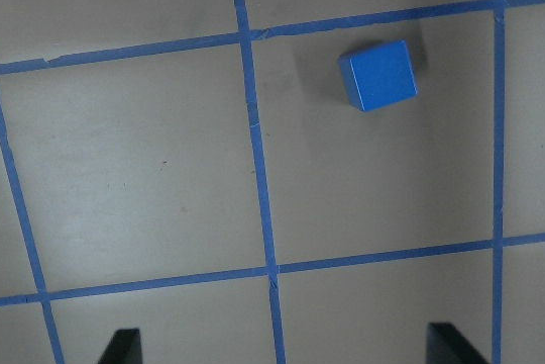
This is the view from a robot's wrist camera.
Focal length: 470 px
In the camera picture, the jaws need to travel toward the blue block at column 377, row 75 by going up.
